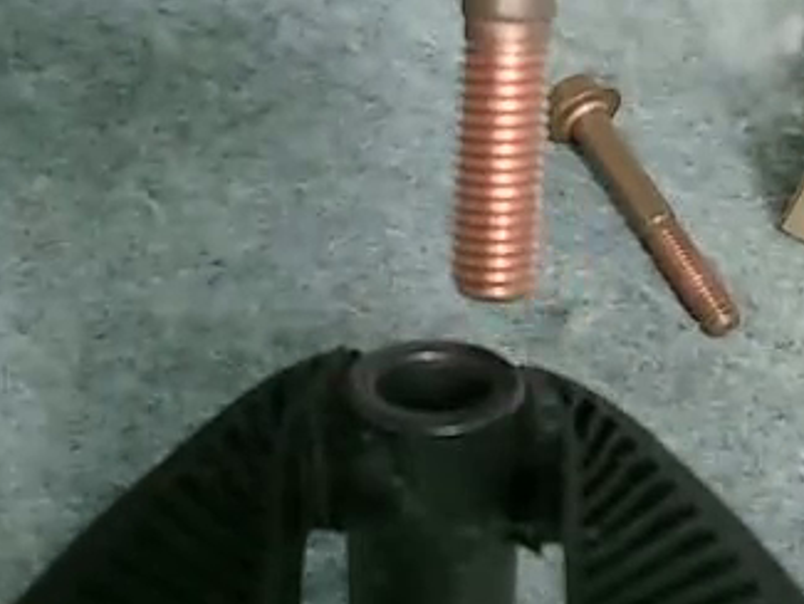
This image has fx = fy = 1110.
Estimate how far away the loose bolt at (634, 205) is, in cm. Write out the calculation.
True size ~ 7.2 cm
Opposite edges: (563, 79), (704, 329)
Size in pixels = sqrt((704 - 563)**2 + (329 - 79)**2) = 287 px
Depth = focal length * true size / size in pixels = 1110 * 7.2 / 287 = 27.8 cm
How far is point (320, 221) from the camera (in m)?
0.259
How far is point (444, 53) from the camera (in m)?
0.305
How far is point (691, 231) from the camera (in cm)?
27.5
